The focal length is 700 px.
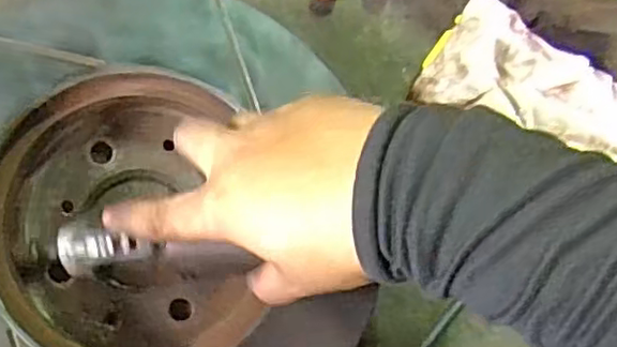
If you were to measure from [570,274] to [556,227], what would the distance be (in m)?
0.01

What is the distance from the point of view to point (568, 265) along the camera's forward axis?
0.22 metres

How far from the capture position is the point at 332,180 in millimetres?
268

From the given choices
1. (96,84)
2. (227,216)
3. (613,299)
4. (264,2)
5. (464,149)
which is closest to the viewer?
(613,299)

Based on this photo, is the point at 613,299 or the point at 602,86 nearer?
the point at 613,299

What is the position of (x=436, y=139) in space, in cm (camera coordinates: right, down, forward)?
(4.2, -1.0, 24.5)

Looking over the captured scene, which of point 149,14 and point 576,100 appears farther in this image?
point 576,100

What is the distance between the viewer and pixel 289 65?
37.5cm

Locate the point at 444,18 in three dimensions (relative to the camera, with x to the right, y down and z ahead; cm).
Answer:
(7.9, -9.1, 44.5)

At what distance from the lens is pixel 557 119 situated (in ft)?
1.42

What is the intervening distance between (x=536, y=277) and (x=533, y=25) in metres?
0.25

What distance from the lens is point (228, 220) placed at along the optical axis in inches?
10.86

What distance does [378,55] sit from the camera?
0.43m

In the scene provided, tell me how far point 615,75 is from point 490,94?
3.17 inches

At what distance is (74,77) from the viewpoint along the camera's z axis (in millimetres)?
356

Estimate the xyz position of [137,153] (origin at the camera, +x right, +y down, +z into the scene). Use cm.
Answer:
(-9.8, -1.1, 39.3)

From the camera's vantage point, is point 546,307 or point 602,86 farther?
point 602,86

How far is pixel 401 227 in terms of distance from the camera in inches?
9.54

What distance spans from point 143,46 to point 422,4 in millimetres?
177

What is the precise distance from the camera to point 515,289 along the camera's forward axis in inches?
9.00

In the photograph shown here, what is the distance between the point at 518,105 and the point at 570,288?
0.754ft

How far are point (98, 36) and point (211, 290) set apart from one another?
149 millimetres

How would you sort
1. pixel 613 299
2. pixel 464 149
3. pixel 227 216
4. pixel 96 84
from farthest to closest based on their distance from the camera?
pixel 96 84
pixel 227 216
pixel 464 149
pixel 613 299
